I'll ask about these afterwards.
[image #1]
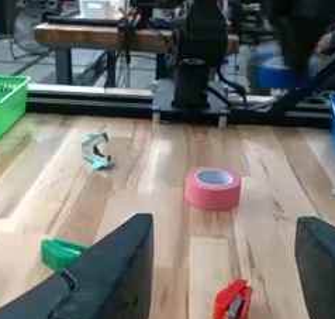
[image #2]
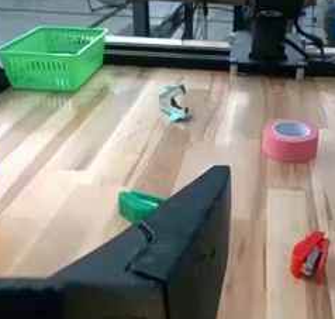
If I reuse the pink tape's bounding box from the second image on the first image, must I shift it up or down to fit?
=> Down.
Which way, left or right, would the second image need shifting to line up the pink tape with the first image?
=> Left.
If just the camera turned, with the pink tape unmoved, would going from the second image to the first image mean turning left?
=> No.
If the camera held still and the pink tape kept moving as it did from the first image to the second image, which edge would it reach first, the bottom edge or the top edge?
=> The top edge.
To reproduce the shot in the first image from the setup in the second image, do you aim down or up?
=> Up.
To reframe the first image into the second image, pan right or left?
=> Left.
